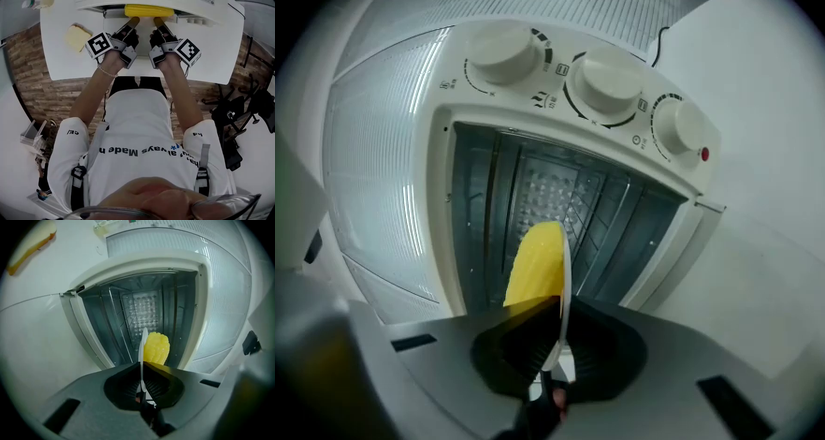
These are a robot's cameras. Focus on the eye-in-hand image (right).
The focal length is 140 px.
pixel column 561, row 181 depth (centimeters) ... 32
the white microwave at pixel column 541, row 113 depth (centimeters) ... 8
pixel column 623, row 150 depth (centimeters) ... 10
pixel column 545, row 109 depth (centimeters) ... 8
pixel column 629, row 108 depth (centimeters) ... 8
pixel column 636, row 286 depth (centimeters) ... 17
